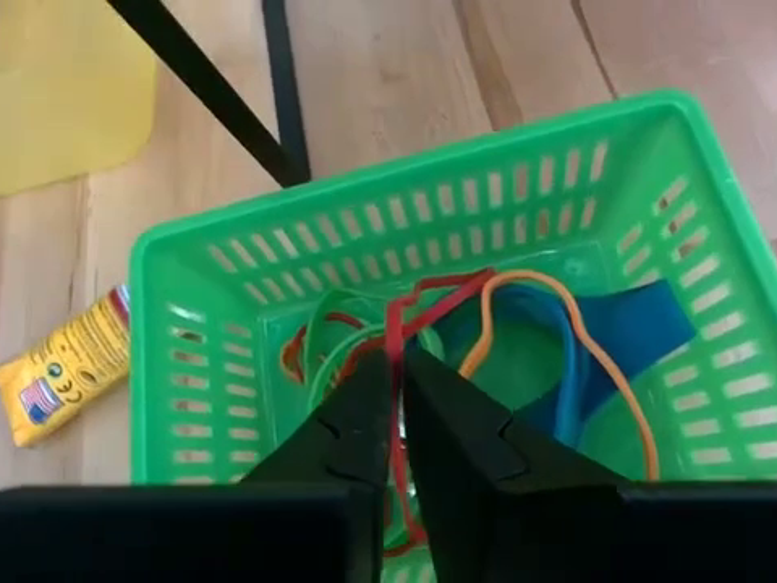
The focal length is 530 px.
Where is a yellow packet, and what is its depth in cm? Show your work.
Pixel: (75, 365)
Opposite edges: (50, 335), (93, 398)
Apparent span = √((93 - 50)² + (398 - 335)²) = 76 px
Real span ≈ 2.8 cm
Distance = focal length · real span / apparent span = 530 · 2.8 / 76 = 19.5 cm
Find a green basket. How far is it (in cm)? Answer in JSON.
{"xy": [590, 196], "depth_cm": 15.6}
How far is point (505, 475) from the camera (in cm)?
6.0
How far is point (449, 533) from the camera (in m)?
0.076
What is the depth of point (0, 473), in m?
0.206
